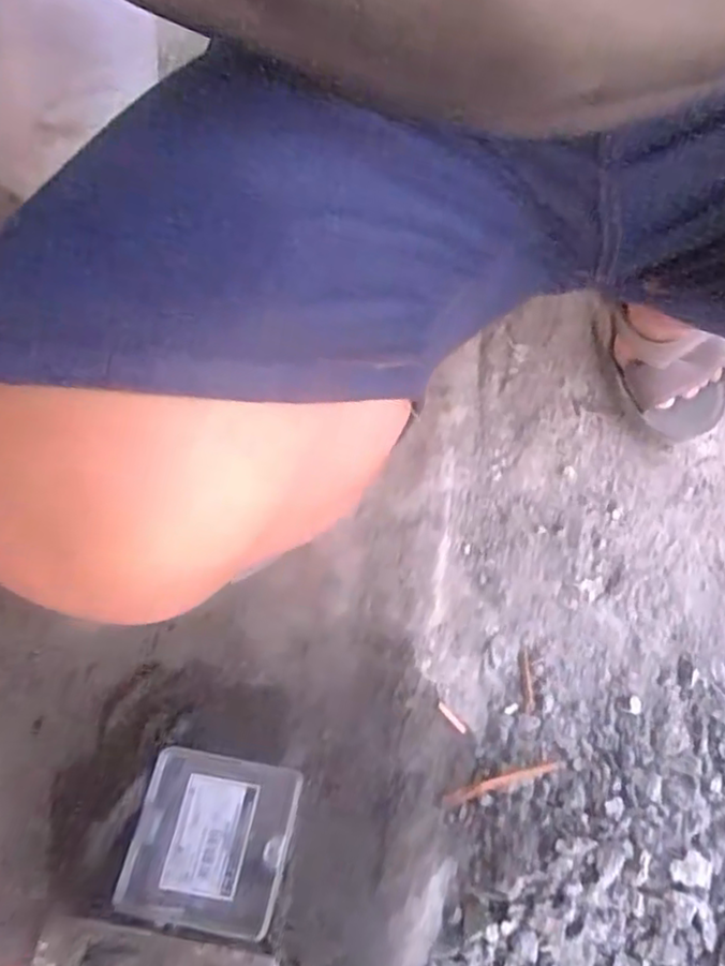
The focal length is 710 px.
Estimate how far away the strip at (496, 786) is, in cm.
52.7
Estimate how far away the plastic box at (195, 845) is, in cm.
48.7
